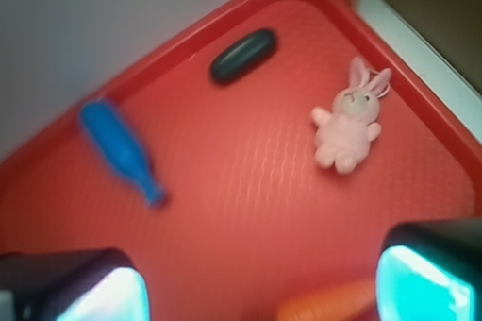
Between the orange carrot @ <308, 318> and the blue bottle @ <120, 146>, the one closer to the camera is the orange carrot.
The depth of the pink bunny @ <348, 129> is 9 in.
